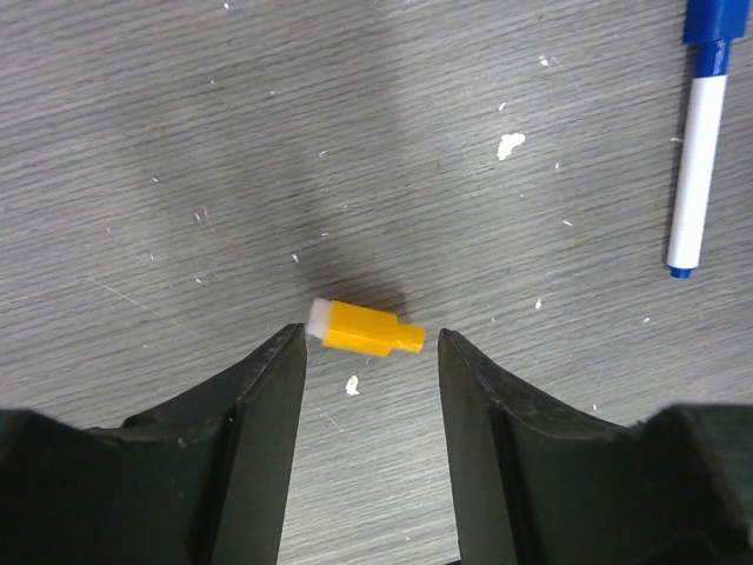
[request] If I stand where the camera is, which way do I move my hand to go from the blue pen cap at (712, 20) to the yellow cap at (354, 328), right or left?
[reply] Left.
[request] Cropping away the half of the image without the blue pen cap at (712, 20), which half would be kept, right or left?
[reply] Right.
